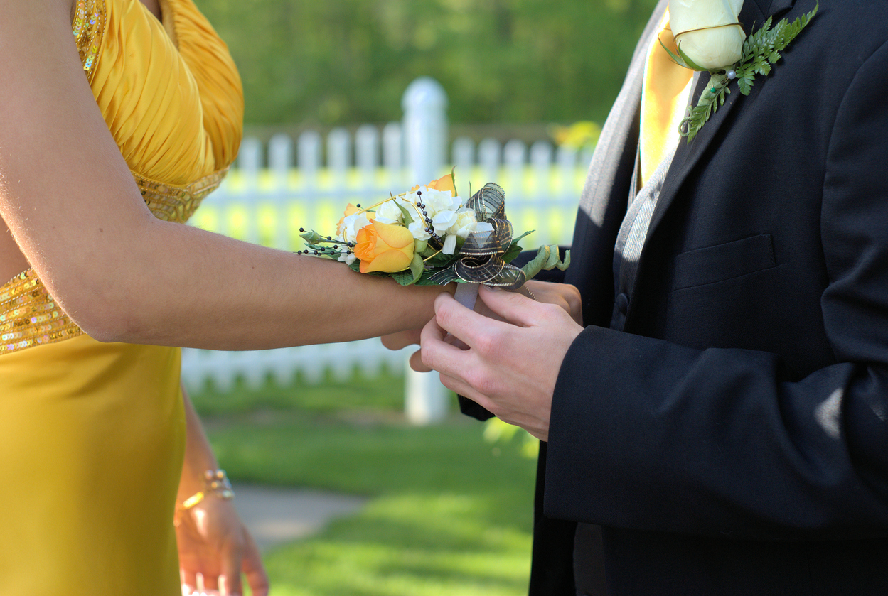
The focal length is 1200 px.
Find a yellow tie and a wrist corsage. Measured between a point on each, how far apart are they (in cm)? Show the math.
Yellow tie: at (660, 102), depth ≈ 107.7 cm
Wrist corsage: at (434, 239), depth ≈ 101.3 cm
Gap in the image plane ≈ 23.9 cm
Depth gap = 107.7 − 101.3 = 6.4 cm
Total distance = √(gap in the image plane² + depth gap²) = √(23.9² + 6.4²) = 24.7 cm
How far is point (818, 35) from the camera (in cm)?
91.2
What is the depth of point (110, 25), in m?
0.995
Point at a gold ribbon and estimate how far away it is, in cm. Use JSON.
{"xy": [485, 246], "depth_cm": 100.5}
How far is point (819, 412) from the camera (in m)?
0.890
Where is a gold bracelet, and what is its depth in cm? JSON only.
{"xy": [210, 488], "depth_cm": 125.8}
